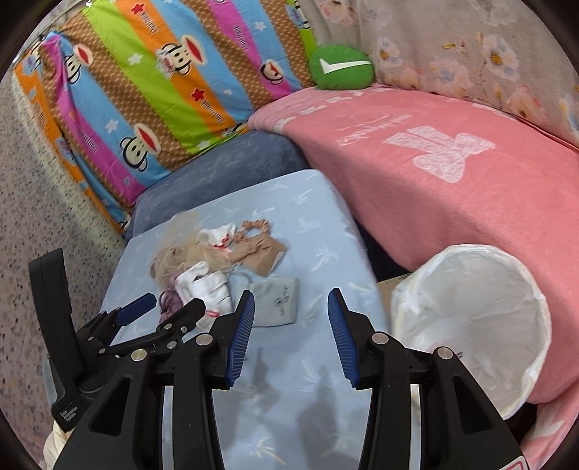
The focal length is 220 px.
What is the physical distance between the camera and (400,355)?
0.067 metres

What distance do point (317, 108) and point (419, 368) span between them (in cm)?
92.8

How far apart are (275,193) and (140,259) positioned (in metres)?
0.415

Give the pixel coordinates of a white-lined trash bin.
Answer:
(481, 318)

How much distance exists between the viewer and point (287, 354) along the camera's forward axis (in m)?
0.256

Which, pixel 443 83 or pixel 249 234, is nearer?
pixel 249 234

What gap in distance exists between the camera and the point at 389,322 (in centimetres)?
24.8

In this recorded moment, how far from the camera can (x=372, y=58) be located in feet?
2.657

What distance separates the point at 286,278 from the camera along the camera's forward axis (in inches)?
13.25

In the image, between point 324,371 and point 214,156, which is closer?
point 324,371

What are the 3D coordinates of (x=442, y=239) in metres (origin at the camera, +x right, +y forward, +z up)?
(0.272, 0.338, 0.006)

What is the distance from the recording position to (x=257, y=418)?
0.205m

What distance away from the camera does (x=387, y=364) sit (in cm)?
6.3

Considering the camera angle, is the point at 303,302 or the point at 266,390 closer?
the point at 266,390

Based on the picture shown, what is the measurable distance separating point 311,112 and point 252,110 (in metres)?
0.405

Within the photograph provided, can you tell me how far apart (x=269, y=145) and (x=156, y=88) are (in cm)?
58.3

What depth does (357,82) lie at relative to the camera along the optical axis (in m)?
0.909

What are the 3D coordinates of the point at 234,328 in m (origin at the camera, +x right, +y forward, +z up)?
(-0.024, 0.089, -0.036)
